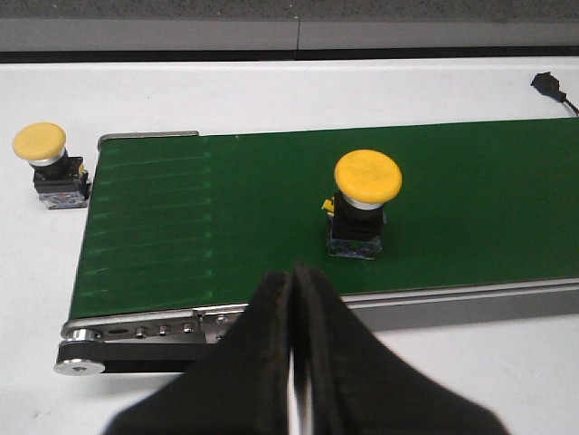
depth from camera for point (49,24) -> 48.3 centimetres.
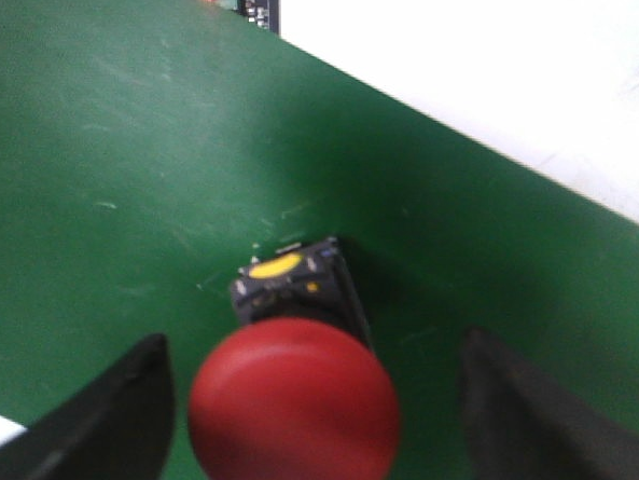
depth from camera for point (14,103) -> 15.5 centimetres.
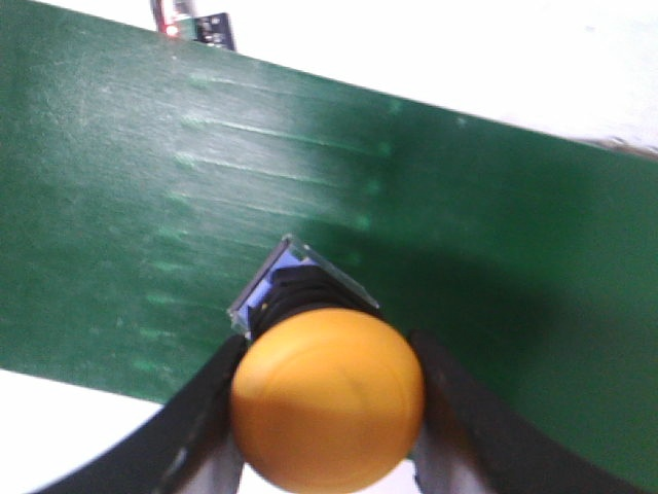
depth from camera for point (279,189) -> 19.3 centimetres.
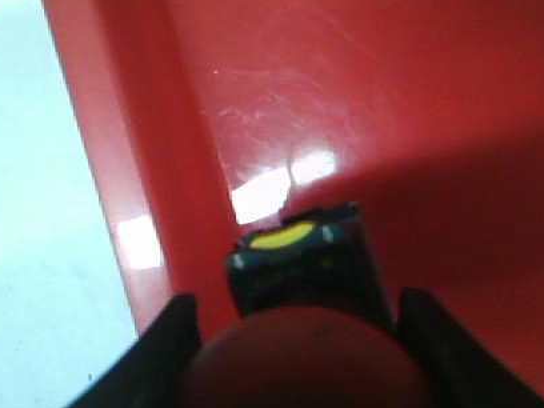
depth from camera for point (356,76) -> 18.2 centimetres.
